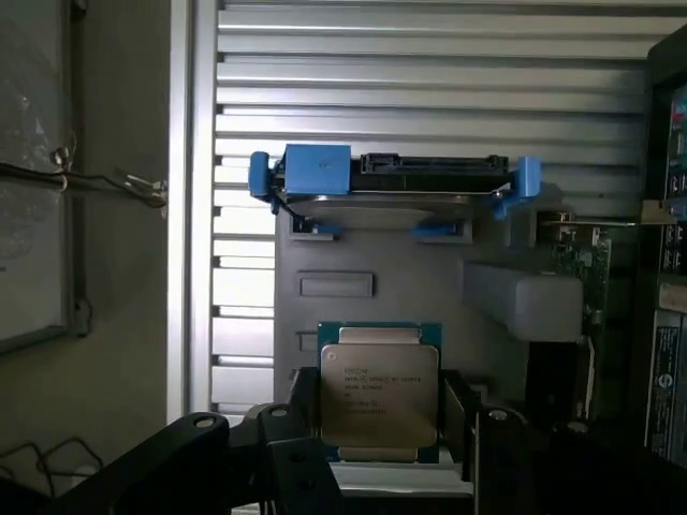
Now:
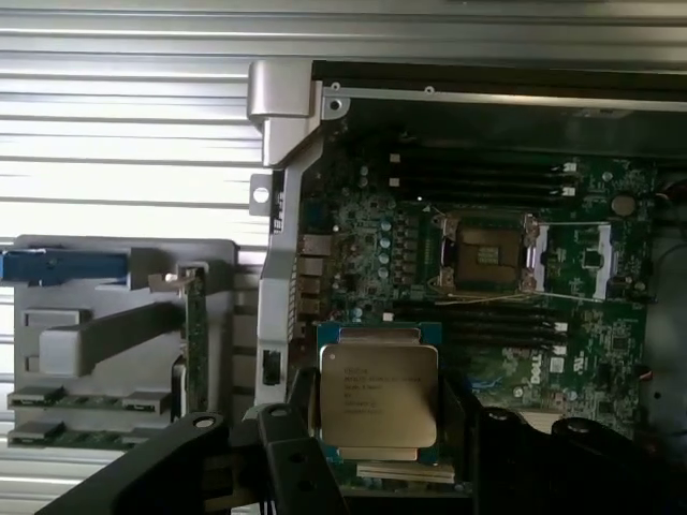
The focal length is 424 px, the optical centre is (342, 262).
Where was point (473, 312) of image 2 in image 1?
out of view
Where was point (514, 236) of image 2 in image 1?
out of view
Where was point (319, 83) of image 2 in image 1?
out of view
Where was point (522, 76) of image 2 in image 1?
out of view
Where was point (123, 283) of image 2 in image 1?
[452, 235]
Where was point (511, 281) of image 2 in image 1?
out of view
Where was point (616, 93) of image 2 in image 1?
out of view
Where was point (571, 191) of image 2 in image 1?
out of view
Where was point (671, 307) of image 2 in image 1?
out of view
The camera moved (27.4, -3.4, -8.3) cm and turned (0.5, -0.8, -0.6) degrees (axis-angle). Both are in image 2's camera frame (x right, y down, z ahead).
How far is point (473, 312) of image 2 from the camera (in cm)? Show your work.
Same point in image 1: out of view, so can't triangulate
Depth by eye: about 37.5 cm
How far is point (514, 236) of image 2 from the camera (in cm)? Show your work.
Same point in image 1: out of view, so can't triangulate
Depth by eye: about 37.1 cm
